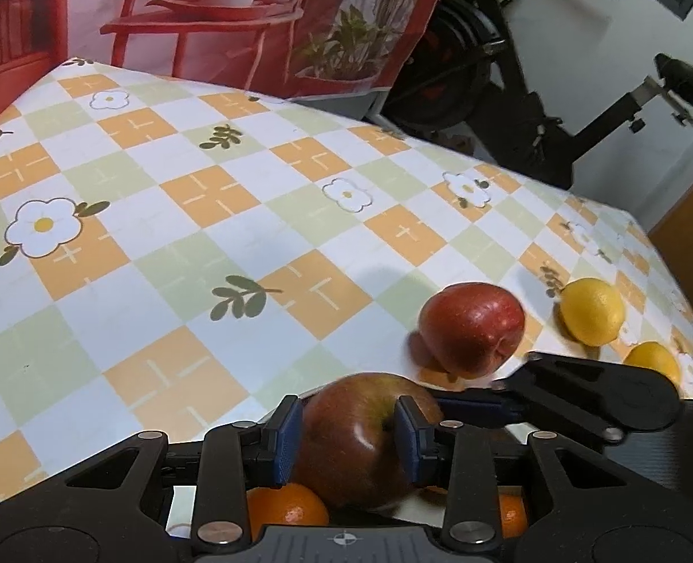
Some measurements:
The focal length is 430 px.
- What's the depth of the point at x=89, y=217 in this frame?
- 9.7 in
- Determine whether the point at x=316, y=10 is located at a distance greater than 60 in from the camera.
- No
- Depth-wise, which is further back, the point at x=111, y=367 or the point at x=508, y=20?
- The point at x=508, y=20
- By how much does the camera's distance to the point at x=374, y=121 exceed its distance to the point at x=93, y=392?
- 47.4 in
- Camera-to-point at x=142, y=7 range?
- 21.2 in
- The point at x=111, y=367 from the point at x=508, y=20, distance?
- 63.6 in
